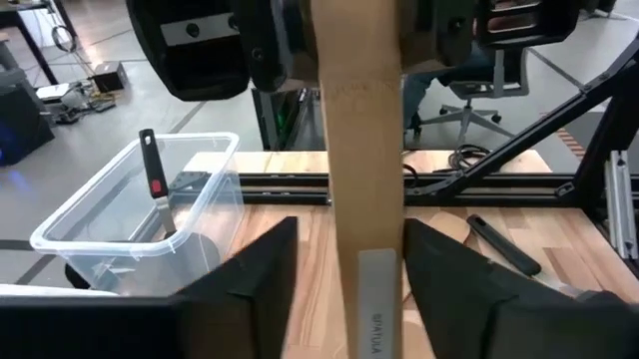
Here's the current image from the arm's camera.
How far away along the pointing direction is the handle at [524, 263] from the gripper fingertips? Use a full sentence.

The fingertips would draw even with the handle at [524, 263] after a forward move of 286 mm.

How far must the arm move sideways so the gripper is aligned with the handle at [524, 263]? Use a full sentence.

Centering the tool tip on the handle at [524, 263] calls for a sideways translation of 272 mm right.

